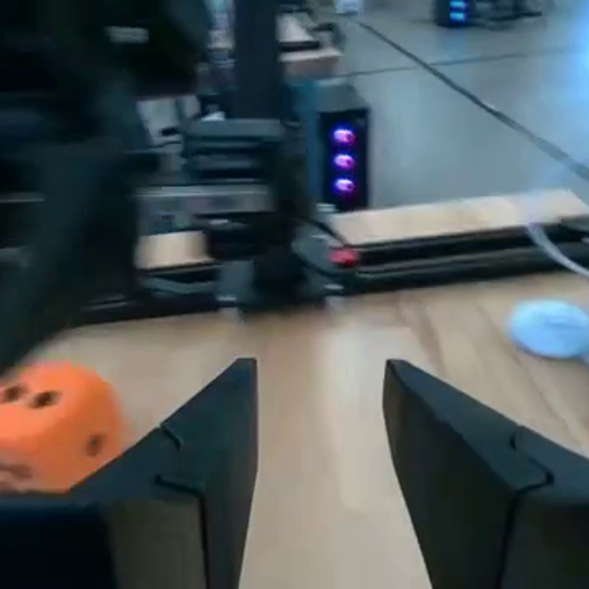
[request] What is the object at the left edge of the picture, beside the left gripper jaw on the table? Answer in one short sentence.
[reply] It is an orange die with dark pips.
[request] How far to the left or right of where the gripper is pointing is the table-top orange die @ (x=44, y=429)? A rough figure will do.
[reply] left: 160 millimeters
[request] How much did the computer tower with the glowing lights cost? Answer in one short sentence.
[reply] I can't tell its price from the photo.
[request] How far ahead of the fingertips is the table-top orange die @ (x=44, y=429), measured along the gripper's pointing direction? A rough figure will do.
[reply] 191 millimeters
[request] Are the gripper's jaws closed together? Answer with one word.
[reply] No
